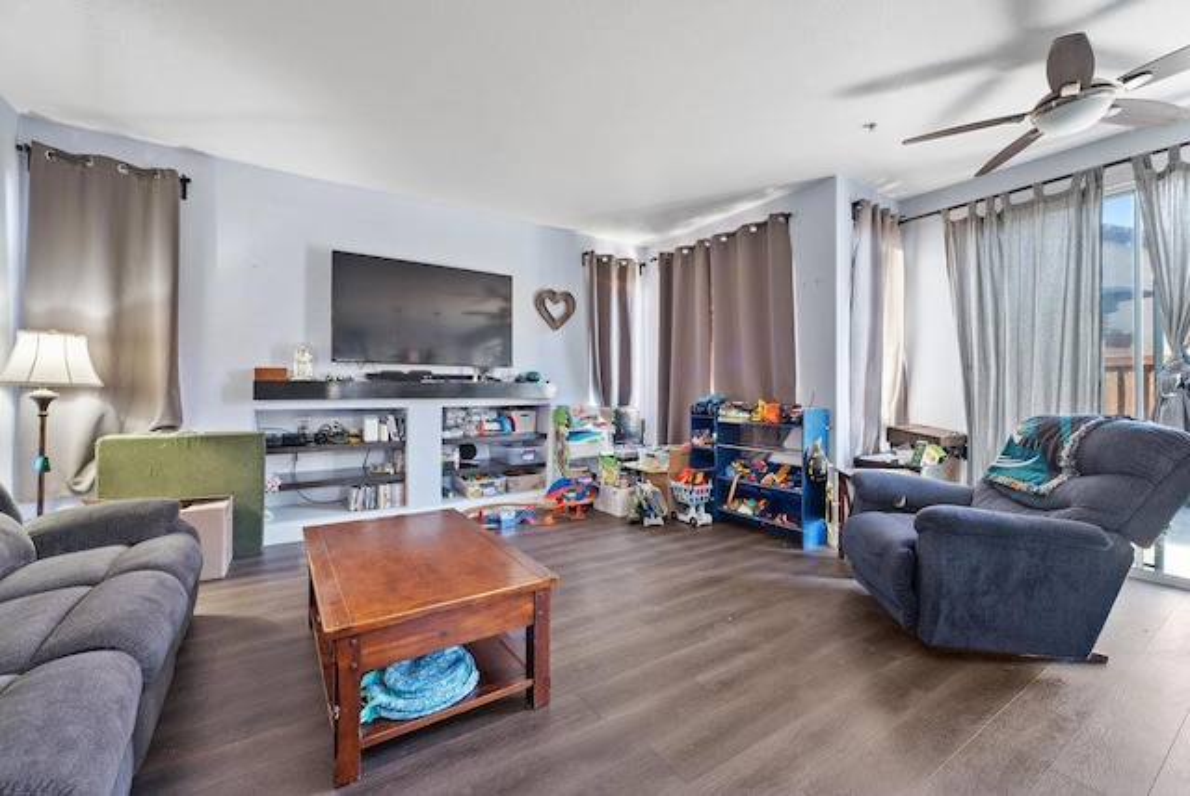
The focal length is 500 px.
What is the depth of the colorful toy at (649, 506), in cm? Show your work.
Opposite edges: (648, 480), (648, 526)
Real size ≈ 34.9 cm
Size in the image = 526 - 480 = 46 px
Distance = focal length · real size / size in the image = 500 · 34.9 / 46 = 379.3 cm
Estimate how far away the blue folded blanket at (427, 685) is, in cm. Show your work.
Opposite edges: (360, 705), (479, 671)
Real size ≈ 38.0 cm
Size in the image = √((479 - 360)² + (705 - 671)²) = 124 px
Distance = focal length · real size / size in the image = 500 · 38.0 / 124 = 153.2 cm
